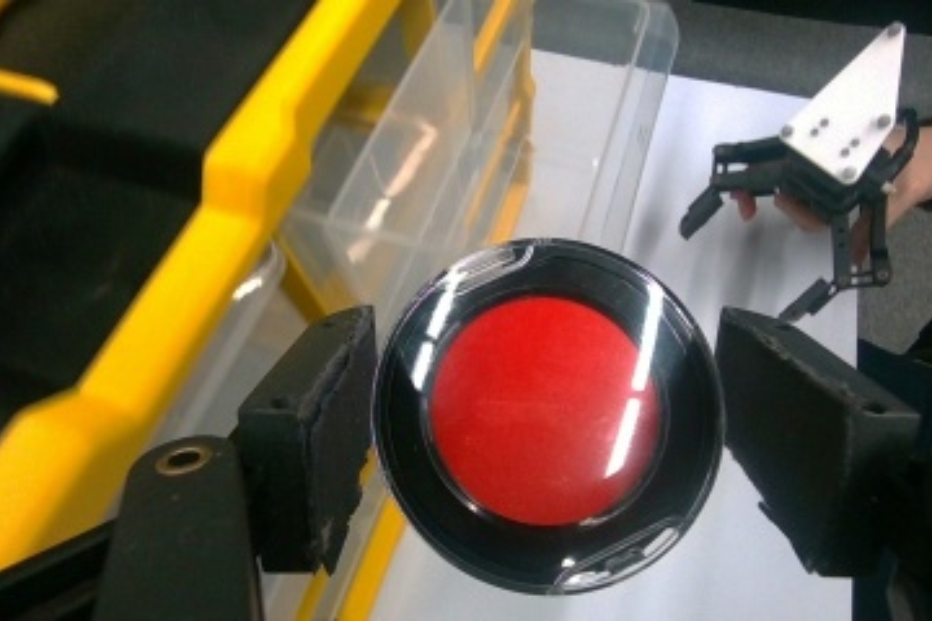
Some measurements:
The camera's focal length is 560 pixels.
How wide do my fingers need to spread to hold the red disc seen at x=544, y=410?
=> roughly 3.3 cm
